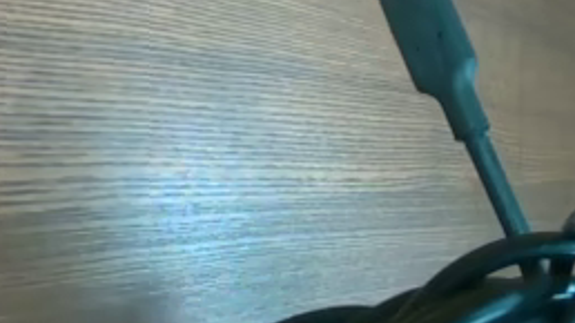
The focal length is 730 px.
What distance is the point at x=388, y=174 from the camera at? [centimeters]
37 centimeters
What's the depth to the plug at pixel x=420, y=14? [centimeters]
13 centimeters
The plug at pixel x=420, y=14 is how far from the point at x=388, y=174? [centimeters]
24 centimeters
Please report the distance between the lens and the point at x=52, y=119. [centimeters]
24 centimeters
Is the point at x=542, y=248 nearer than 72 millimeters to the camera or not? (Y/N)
N
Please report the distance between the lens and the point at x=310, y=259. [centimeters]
33 centimeters
